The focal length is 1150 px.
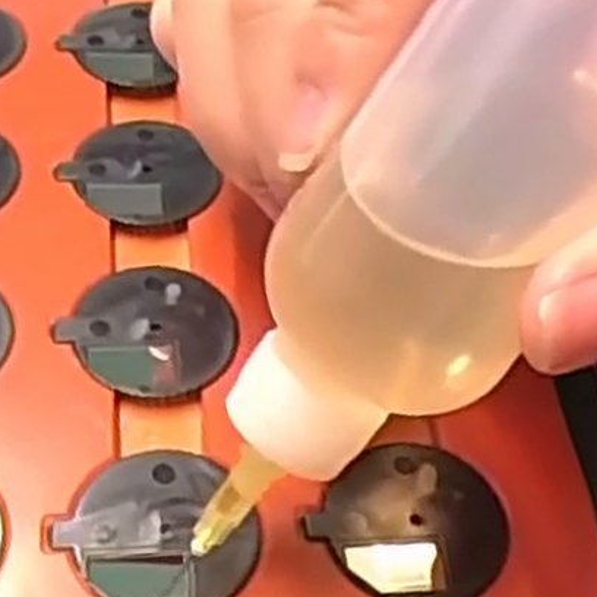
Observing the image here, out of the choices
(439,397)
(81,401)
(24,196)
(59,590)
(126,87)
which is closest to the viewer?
(439,397)

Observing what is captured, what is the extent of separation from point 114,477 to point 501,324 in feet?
0.231

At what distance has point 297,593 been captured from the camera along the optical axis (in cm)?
17.3

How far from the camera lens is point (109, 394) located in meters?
0.192

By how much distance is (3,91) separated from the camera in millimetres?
236

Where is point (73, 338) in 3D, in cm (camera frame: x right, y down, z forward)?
(-3.9, 0.7, 19.8)

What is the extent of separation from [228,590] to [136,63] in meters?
0.123

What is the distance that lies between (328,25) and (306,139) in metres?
0.015

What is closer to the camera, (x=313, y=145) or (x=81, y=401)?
(x=313, y=145)

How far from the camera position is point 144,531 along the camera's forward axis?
17.7 cm

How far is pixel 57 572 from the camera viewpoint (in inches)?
6.72

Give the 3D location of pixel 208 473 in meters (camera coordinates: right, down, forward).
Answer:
(-0.015, 0.028, 0.186)

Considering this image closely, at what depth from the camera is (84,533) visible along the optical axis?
175mm

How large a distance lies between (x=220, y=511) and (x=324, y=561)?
0.022 meters

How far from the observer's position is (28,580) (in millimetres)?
169

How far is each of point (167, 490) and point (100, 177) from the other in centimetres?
7.1

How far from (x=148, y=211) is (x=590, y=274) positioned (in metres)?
0.107

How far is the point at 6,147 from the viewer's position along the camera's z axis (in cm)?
22.3

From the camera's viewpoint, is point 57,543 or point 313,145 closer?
point 313,145

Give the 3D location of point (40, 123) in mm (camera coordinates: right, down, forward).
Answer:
(-52, -35, 230)

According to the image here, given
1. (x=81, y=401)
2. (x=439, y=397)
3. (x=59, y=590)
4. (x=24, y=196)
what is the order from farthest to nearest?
(x=24, y=196) → (x=81, y=401) → (x=59, y=590) → (x=439, y=397)

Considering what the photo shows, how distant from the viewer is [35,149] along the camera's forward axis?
22.6 cm

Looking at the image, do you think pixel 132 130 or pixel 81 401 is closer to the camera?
pixel 81 401
